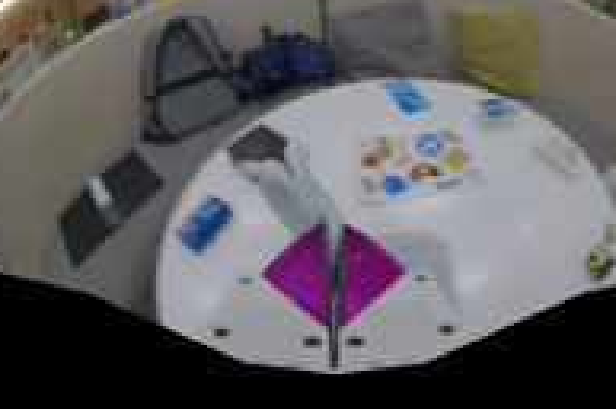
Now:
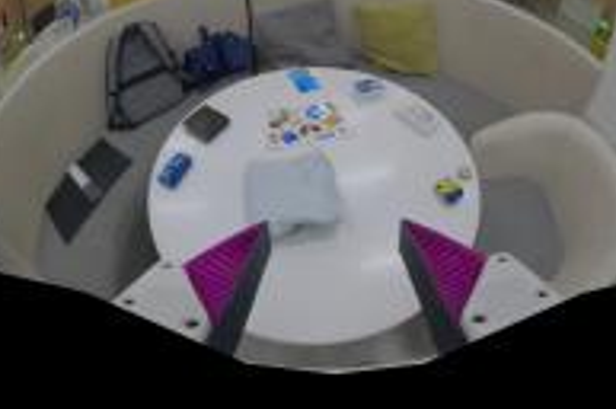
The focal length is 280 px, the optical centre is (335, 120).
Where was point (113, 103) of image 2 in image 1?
[149, 110]
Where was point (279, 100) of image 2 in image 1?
[372, 124]
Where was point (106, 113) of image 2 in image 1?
[141, 121]
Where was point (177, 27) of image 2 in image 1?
[234, 25]
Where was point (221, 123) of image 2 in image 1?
[285, 152]
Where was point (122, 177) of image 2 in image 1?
[149, 202]
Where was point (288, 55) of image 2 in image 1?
[371, 65]
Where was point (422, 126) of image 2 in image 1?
[569, 168]
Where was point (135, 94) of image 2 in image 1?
[177, 101]
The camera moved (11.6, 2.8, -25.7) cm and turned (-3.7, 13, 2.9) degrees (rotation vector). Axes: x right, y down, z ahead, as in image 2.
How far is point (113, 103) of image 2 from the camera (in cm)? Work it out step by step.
Match in image 1: (149, 110)
Lens distortion: too large to triangulate
Depth ≈ 97.2 cm
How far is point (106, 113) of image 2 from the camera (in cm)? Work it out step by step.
Match in image 1: (141, 121)
Lens distortion: too large to triangulate
Depth ≈ 99.7 cm
